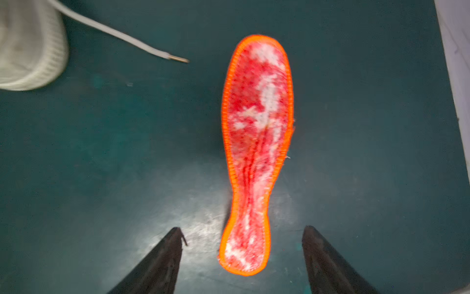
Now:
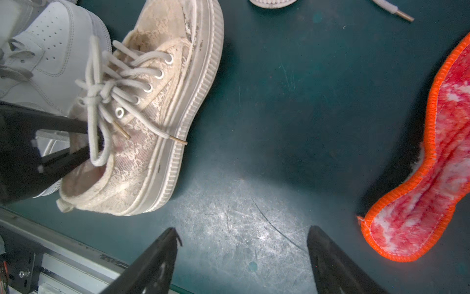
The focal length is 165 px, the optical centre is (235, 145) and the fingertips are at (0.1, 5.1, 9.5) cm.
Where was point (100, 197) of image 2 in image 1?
out of view
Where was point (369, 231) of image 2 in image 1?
[227, 264]
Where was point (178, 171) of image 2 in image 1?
out of view
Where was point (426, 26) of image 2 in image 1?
[200, 63]
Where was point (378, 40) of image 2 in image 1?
[167, 87]
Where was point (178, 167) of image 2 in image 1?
out of view
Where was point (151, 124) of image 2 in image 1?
out of view
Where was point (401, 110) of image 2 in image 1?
[212, 147]
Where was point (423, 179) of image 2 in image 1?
[242, 205]
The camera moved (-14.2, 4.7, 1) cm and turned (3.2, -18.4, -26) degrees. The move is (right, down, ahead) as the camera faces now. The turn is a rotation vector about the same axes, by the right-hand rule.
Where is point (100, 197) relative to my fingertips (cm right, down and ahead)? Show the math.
In image 1: out of view, so can't triangulate
Depth by eye ≈ 16.2 cm
Right of the camera ≈ -13.3 cm
Down from the camera ≈ 4.7 cm
From the fingertips = (right, down, depth) − fingertips = (-13.3, 4.7, 16.2) − (0.1, 5.1, 9.5) = (-13.4, -0.4, 6.7) cm
Is that point where the fingertips would close? no
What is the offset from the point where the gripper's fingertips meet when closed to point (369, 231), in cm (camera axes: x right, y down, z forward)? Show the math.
In image 1: (227, 264)
Lens distortion: small
With the camera's turn undone = (227, 264) rotated by (-3.2, 18.4, 26) degrees = (224, 272)
Disparity in x = 224 − 369 = -145 px
Pixels from centre = 224 − 235 = -11 px
Depth = (focal length × move right − pixels from centre × move ahead) / disparity = (165 × (-14.2) − (-11) × 1) / (-145) = (-2343 − (-11)) / (-145) = -2332 / (-145) = 16.1 cm
Right of the camera ≈ 13.2 cm
Down from the camera ≈ 7.8 cm
From the fingertips = (right, down, depth) − fingertips = (13.2, 7.8, 16.1) − (0.1, 5.1, 9.5) = (13.1, 2.7, 6.6) cm
Is that point where the fingertips would close? no
